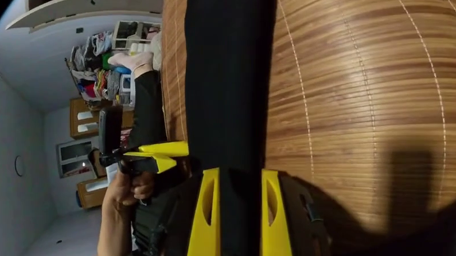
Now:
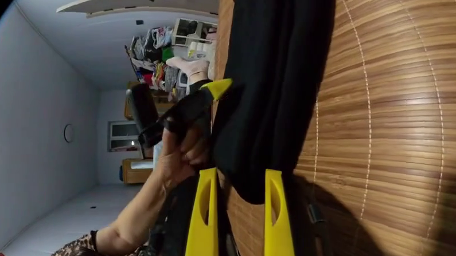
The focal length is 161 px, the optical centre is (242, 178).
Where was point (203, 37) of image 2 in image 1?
[143, 37]
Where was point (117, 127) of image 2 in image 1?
[66, 149]
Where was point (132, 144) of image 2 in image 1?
[83, 165]
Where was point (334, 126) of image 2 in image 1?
[314, 46]
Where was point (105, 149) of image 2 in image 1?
[57, 176]
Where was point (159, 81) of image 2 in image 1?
[101, 90]
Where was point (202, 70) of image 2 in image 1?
[147, 62]
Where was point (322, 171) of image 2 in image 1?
[312, 93]
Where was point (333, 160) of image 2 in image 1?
[322, 77]
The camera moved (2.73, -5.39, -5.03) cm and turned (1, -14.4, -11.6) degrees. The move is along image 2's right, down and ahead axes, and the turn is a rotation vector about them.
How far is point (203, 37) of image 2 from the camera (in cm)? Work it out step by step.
In image 1: (143, 37)
Lens distortion: too large to triangulate
Estimated depth ~ 181.8 cm
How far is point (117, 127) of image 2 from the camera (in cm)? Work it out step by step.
In image 1: (66, 149)
Lens distortion: too large to triangulate
Estimated depth ~ 397.1 cm
